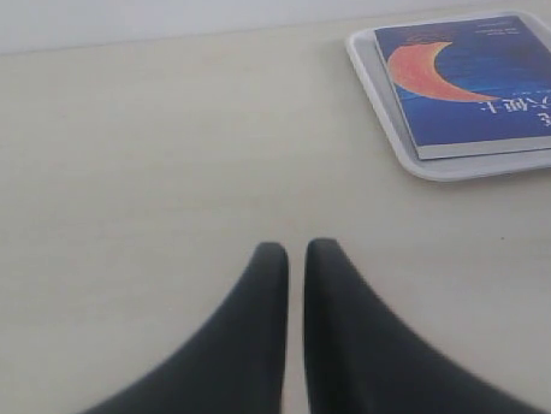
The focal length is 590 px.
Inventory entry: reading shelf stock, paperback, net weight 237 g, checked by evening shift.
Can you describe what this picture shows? A blue book with an orange crescent on its cover lies in a pale tray on a light tabletop, with two dark gripper fingers in the foreground.
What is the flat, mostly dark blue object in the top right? It is a book.
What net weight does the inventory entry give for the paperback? 237 g
Which one is closer up, the tray at x=377, y=101 or pixel x=122, y=250? Reply in plain English. Going with pixel x=122, y=250.
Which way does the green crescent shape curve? The crescent is orange, not green; it bulges to the left.
